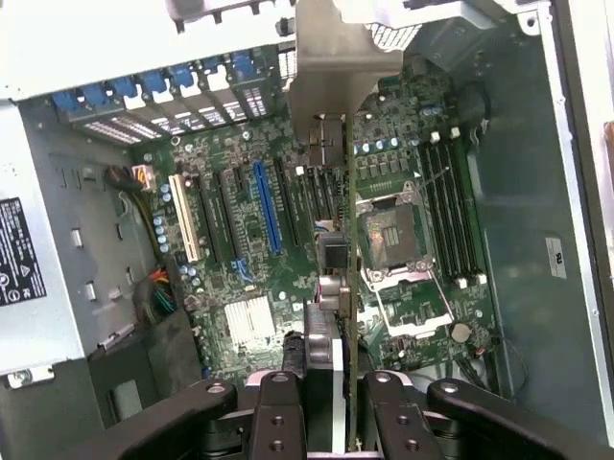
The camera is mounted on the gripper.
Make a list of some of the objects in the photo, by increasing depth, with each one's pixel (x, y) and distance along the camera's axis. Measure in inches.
- colored wire bundle: [162, 295]; 13.7 in
- colored wire bundle: [241, 265]; 14.6 in
- green motherboard: [405, 137]; 14.9 in
- silver heatsink: [249, 320]; 15.0 in
- computer processor: [393, 234]; 15.0 in

